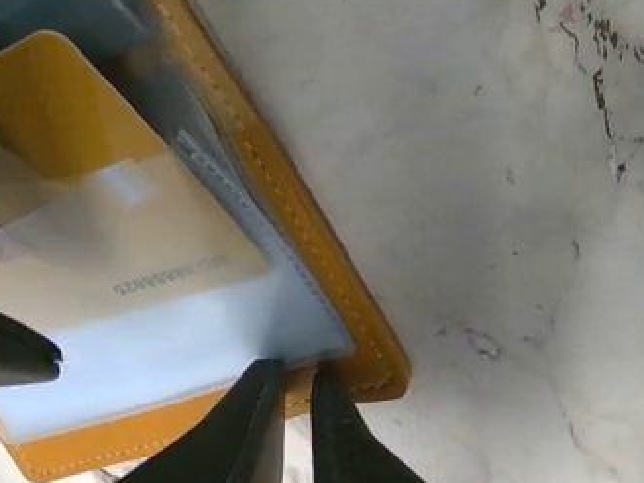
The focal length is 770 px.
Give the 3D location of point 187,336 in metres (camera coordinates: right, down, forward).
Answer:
(-0.026, 0.018, 0.147)

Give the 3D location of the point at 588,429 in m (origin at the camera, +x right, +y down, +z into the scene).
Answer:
(0.050, 0.035, 0.141)

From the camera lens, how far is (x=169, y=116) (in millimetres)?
120

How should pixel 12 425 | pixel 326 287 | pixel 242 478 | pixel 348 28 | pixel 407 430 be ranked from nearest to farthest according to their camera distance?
pixel 242 478 → pixel 348 28 → pixel 326 287 → pixel 407 430 → pixel 12 425

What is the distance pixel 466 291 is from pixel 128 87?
0.06 m

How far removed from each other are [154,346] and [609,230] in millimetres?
87

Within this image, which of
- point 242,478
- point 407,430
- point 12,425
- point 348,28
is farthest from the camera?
point 12,425

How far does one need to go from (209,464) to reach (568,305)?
0.07 metres

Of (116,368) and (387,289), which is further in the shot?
(116,368)

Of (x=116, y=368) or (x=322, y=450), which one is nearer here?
(x=322, y=450)

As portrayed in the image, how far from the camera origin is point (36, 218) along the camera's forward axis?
0.14 meters

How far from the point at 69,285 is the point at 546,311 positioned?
0.09 metres

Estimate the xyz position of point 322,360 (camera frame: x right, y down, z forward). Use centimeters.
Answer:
(0.0, 2.2, 14.4)

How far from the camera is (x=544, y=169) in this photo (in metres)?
0.12

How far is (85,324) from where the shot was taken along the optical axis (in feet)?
0.49

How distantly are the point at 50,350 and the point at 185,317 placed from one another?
0.095ft

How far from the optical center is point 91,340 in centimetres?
15.2

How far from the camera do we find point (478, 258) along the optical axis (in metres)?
0.13

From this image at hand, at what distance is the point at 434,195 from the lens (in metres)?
0.12

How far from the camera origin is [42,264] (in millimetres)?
141

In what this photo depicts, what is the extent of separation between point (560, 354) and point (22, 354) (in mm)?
88

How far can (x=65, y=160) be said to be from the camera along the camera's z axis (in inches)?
4.96

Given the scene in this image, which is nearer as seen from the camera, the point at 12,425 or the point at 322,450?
the point at 322,450
